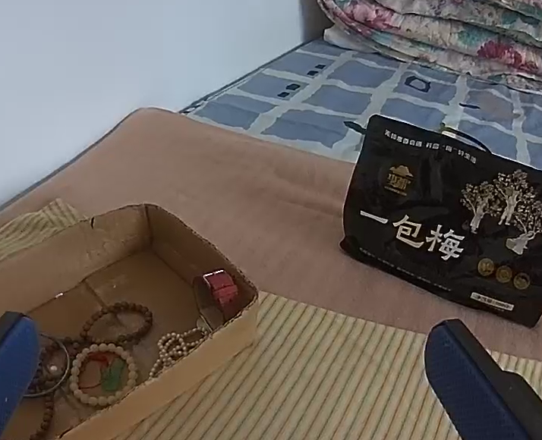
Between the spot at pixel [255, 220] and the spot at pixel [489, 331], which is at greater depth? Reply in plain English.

That's the spot at pixel [255, 220].

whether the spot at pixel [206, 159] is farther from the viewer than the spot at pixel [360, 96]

no

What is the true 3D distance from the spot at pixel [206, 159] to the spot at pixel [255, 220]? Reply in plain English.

About 5.8 in, straight-line.

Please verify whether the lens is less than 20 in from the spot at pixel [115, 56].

no

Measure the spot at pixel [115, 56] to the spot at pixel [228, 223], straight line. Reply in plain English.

Looks like 12.7 in.

